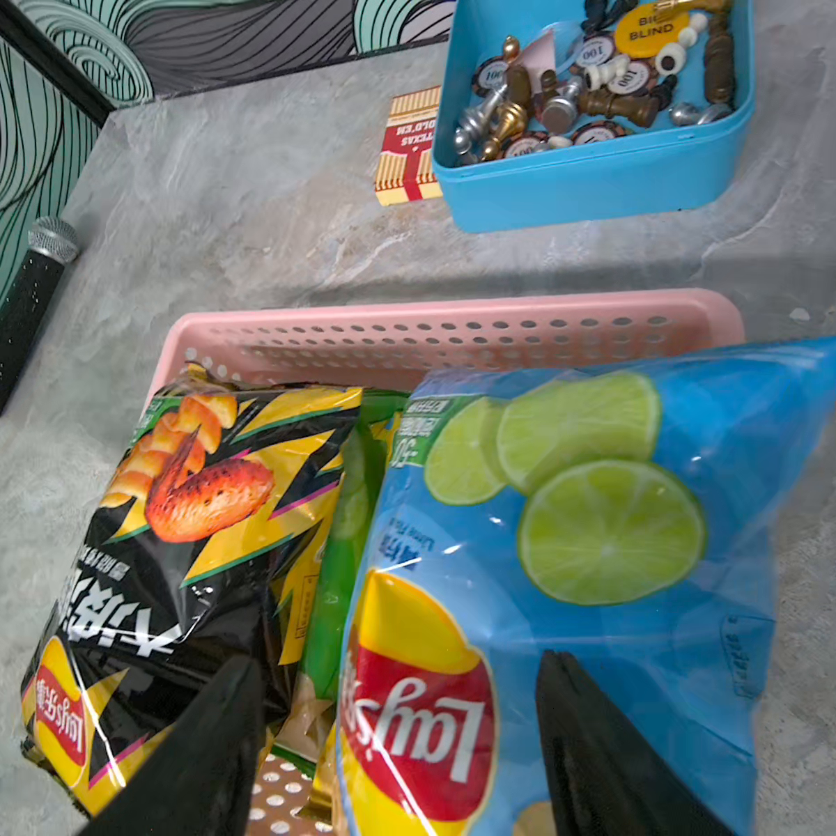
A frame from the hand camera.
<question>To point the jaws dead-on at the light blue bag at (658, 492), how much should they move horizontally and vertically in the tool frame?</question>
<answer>right 6.9 cm, up 1.6 cm</answer>
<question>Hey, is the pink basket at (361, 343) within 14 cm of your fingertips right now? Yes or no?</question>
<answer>no</answer>
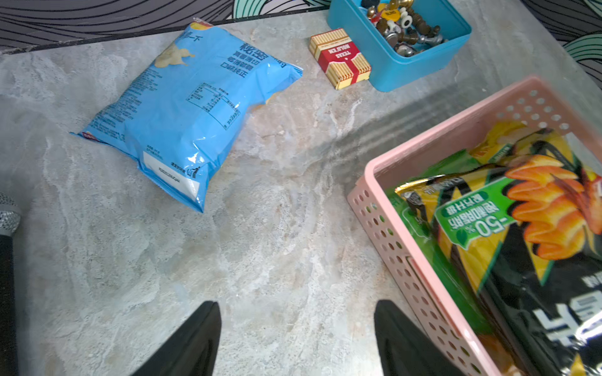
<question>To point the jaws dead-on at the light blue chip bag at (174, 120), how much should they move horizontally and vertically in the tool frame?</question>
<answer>left 11.9 cm, up 5.3 cm</answer>
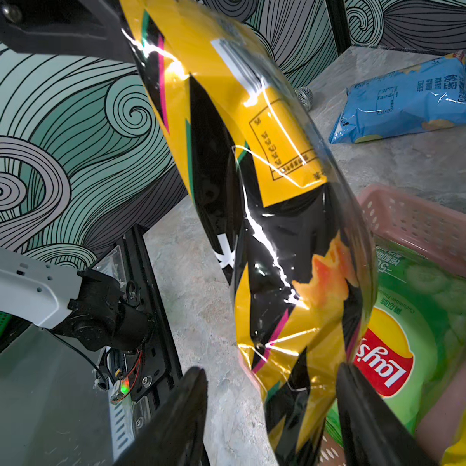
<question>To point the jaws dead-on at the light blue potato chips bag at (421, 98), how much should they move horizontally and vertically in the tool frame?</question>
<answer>right 22.2 cm, up 7.8 cm</answer>
